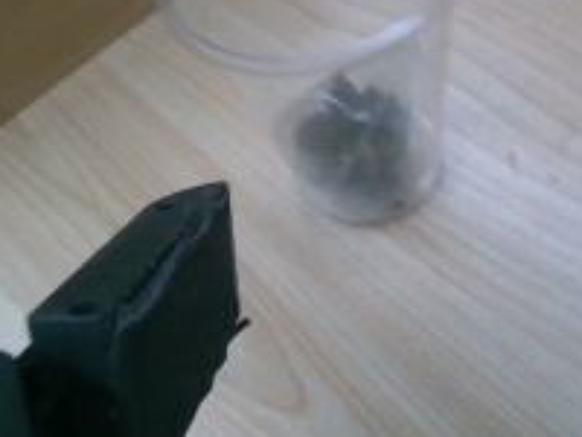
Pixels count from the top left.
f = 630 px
### Looking at this photo, what's the depth of point (330, 391)?
18.8 centimeters

### Report the depth value at point (350, 222).
20.8 centimeters

### how about point (333, 275), is it farther than 13 centimeters from the camera
Yes

### How far away does point (493, 97) sit from the point where this was shot?
21.6 centimeters

### Identify the one closer to the camera: point (120, 18) or point (467, 158).
Point (467, 158)

### Range to point (222, 7)?
16.6 centimeters

